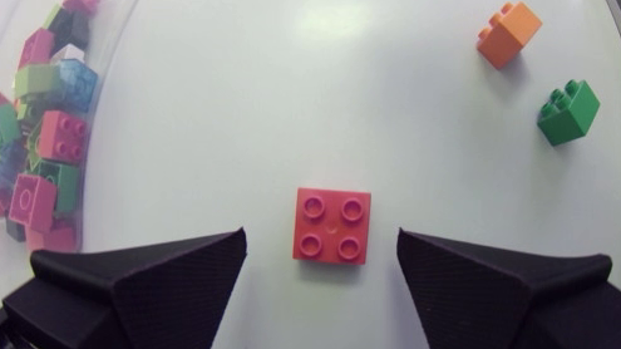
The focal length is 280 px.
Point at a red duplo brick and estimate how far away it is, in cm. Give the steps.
Location: (333, 225)
Edges: (295, 223), (368, 229)
Size in pixels = sqrt((368 - 295)^2 + (229 - 223)^2) = 73 px
Actual size: about 3.1 cm
Distance from the camera = focal length * actual size / size in pixels = 280 * 3.1 / 73 = 11.9 cm
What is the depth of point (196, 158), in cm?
14.5
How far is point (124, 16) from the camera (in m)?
0.16
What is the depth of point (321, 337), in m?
0.13
